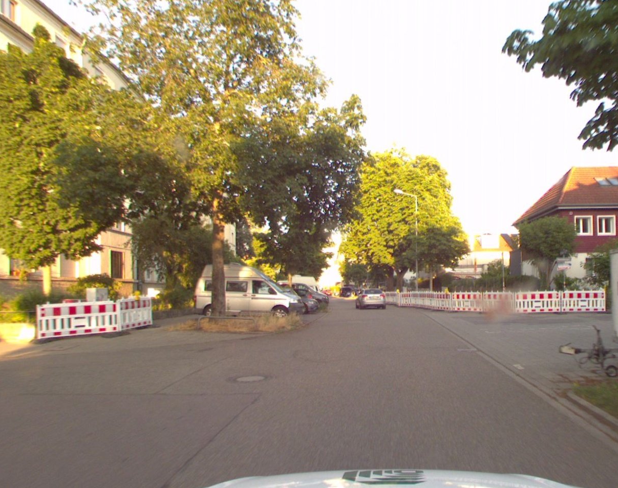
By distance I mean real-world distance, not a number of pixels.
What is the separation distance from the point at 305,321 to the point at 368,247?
33861mm

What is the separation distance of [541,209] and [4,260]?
29.9 metres

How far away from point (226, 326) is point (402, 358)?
9.41 m

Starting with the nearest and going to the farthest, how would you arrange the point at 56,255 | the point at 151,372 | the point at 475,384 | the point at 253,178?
the point at 475,384
the point at 151,372
the point at 253,178
the point at 56,255

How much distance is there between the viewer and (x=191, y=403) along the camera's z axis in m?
6.67

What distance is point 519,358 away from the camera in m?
9.44

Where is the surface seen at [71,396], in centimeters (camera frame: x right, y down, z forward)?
(-336, 220, 757)

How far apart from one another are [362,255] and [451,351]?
4753 cm

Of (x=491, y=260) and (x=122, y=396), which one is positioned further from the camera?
(x=491, y=260)

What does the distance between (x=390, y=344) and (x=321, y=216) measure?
9798 millimetres

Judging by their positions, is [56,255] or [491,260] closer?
[56,255]

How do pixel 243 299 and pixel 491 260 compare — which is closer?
pixel 243 299

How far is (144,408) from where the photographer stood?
21.4 feet

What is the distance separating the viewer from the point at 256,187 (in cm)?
1618

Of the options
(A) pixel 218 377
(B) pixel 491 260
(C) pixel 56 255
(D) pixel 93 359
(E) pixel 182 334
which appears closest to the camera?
(A) pixel 218 377

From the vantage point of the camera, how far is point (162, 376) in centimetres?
885

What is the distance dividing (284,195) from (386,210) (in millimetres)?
36870

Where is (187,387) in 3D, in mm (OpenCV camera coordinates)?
(-1806, 2202, 7817)

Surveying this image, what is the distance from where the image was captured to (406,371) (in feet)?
27.7

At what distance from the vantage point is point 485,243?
218 ft

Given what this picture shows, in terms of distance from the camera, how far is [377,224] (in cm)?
5185

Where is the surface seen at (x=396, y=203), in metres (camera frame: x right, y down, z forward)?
(8.87, -3.88, 48.78)

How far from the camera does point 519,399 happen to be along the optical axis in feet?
20.3
